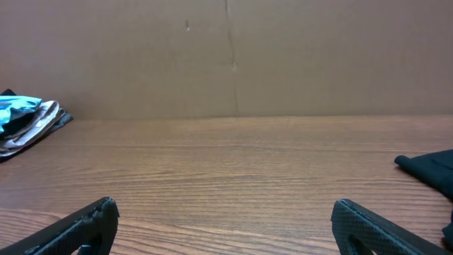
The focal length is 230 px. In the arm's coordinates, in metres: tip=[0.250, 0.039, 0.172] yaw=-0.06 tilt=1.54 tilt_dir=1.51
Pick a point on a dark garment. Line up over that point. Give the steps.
Dark garment: pixel (429, 166)
Going straight down, the gripper lands: below the image
Offset right in the image ≈ 0.303 m
Offset up in the image ≈ 0.224 m
Image right, in the arm's axes = (cos(yaw), sin(yaw)) = (cos(-0.06), sin(-0.06)) = (0.998, -0.060)
Image up, in the arm's axes = (-sin(yaw), cos(yaw)) = (0.060, 0.998)
Move = offset right × image right + offset up × image up = 0.303 × (0.998, -0.060) + 0.224 × (0.060, 0.998) = (0.316, 0.205) m
Goal = tip + move = (0.250, 0.039) + (0.316, 0.205) = (0.566, 0.244) m
Length of the move = √(0.316² + 0.205²) = 0.377 m
Lined up before the move (within 0.02 m)? 0.377 ≥ 0.02, so no
